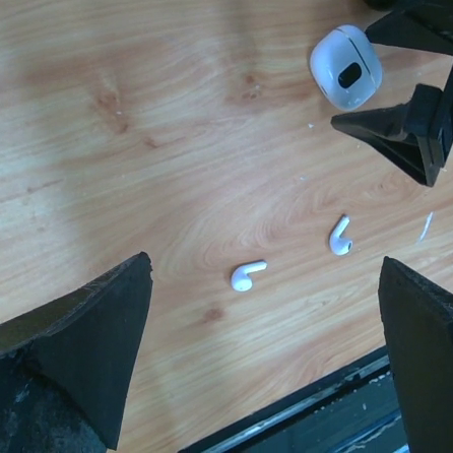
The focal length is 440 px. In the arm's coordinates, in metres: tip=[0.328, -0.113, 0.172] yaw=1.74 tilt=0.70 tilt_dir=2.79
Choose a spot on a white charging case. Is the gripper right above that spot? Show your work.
White charging case: pixel (344, 61)
Spot straight below the gripper: (169, 171)
Offset right in the image ~ 0.115 m
Offset up in the image ~ 0.072 m
Image right, in the arm's axes = (cos(yaw), sin(yaw)) = (cos(1.74), sin(1.74)) = (-0.168, 0.986)
Image up, in the arm's axes = (-sin(yaw), cos(yaw)) = (-0.986, -0.168)
Move = offset right * image right + offset up * image up = 0.115 * (-0.168, 0.986) + 0.072 * (-0.986, -0.168) = (-0.090, 0.101) m
Target = tip + move = (0.328, -0.113) + (-0.090, 0.101) = (0.238, -0.012) m
Distance to move = sqrt((-0.090)**2 + 0.101**2) = 0.135 m
Lined up (within 0.02 m)? 0.135 >= 0.02, so no
